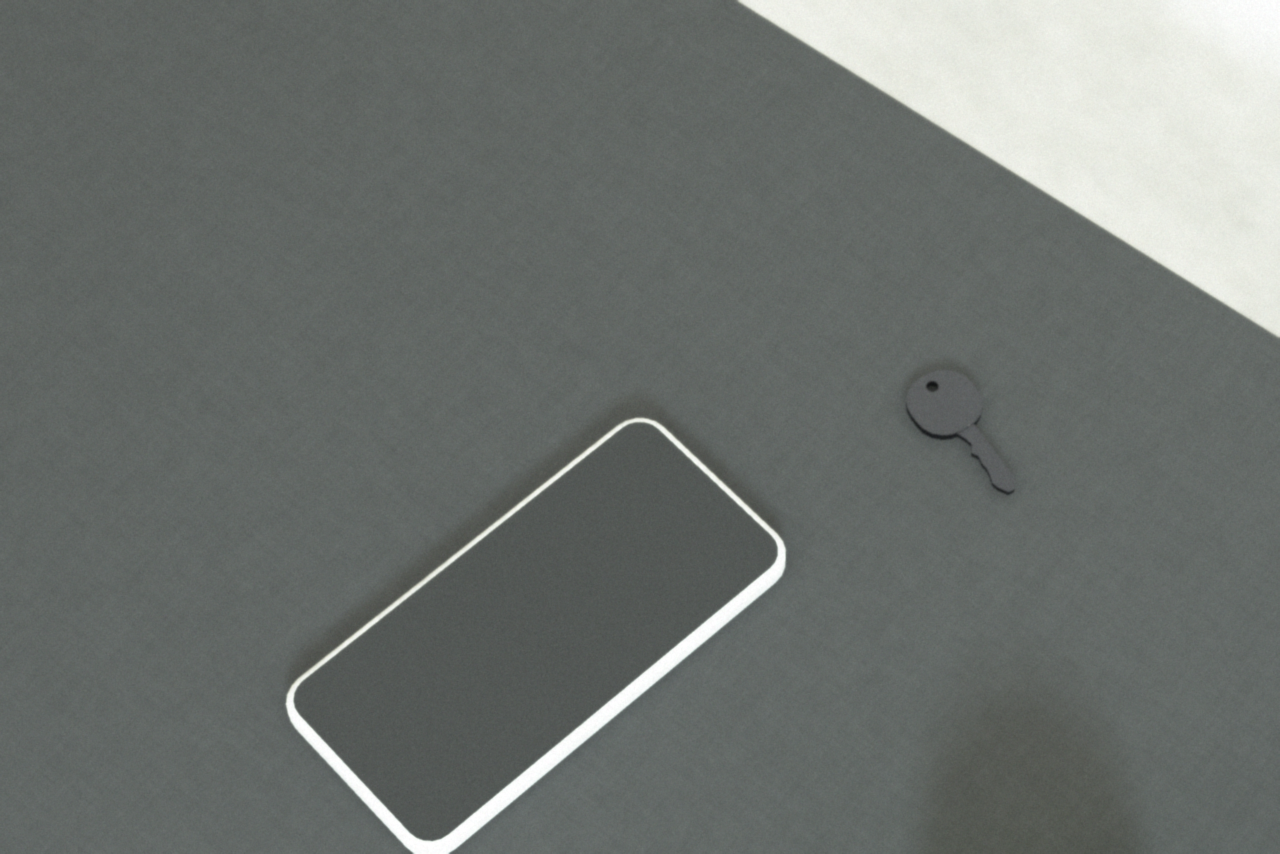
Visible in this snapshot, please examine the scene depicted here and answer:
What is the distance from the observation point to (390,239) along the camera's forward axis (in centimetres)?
101.5

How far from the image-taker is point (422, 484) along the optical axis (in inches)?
38.13

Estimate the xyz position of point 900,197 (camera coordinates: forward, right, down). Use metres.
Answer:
(1.018, 0.086, -0.075)

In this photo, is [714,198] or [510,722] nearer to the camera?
[510,722]

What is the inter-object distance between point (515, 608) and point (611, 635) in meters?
0.031

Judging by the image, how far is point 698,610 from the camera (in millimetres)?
934

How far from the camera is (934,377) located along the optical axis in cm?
97.9

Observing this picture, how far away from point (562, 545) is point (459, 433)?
57 mm

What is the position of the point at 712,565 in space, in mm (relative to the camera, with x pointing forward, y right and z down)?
(942, 22, 42)

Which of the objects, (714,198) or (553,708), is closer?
(553,708)

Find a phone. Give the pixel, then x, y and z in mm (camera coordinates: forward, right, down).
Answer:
[534, 635], at (932, -32, 63)

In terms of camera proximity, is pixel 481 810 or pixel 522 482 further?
pixel 522 482

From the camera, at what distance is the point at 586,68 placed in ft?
3.437

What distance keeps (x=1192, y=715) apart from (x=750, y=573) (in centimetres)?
13.9

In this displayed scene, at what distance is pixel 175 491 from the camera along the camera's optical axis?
3.182 ft

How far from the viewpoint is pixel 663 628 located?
3.057 feet

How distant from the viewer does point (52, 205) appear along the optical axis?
3.365 feet

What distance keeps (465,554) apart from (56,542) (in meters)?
0.129
